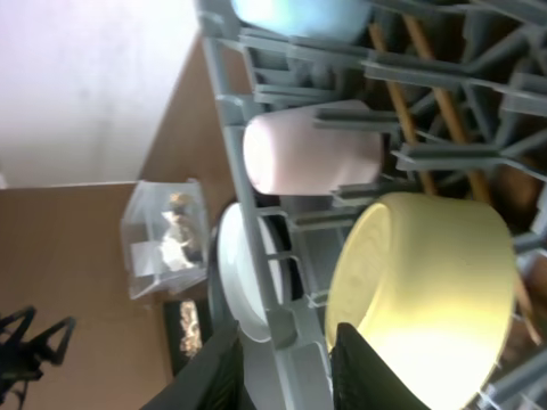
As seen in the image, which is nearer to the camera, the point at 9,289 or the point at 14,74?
the point at 14,74

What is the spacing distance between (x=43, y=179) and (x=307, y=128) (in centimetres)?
108.5

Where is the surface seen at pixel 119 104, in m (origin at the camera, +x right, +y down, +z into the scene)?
(-0.334, -0.219, 0.809)

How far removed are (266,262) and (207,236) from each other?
0.395 meters

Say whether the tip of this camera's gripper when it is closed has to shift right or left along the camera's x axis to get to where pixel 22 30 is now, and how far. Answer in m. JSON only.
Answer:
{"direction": "left", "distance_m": 0.386}

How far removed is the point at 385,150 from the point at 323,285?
121mm

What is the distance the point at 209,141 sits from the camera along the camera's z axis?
2.130 ft

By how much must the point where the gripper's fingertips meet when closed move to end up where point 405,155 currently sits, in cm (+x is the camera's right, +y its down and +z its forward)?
(6.4, -6.0, 9.0)

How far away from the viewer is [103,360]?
1082mm

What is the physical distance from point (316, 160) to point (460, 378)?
0.153 meters

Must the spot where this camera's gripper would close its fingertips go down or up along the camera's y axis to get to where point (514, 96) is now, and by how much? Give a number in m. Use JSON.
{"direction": "up", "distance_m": 0.085}

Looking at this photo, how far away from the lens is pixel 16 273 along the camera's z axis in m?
1.062

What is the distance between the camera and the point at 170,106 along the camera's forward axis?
83.2 centimetres

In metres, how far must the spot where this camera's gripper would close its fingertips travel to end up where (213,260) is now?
0.552

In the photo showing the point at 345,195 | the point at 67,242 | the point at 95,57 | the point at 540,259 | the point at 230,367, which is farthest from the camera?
the point at 67,242

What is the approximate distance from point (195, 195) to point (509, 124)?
569 millimetres

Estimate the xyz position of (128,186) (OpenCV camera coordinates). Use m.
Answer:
(-0.487, -0.063, 1.257)

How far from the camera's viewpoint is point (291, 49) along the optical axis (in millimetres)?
278

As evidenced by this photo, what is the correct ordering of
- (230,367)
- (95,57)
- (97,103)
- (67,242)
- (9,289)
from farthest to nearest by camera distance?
1. (67,242)
2. (9,289)
3. (97,103)
4. (95,57)
5. (230,367)

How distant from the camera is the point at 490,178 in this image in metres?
0.220

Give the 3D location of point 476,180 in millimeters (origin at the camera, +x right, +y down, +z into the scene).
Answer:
(122, -15, 217)

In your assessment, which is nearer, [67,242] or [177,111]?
[177,111]

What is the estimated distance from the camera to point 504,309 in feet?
0.545

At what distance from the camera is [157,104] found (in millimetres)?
838

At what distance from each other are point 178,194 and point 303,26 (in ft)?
1.540

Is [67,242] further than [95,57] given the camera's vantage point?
Yes

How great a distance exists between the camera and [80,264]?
3.725 feet
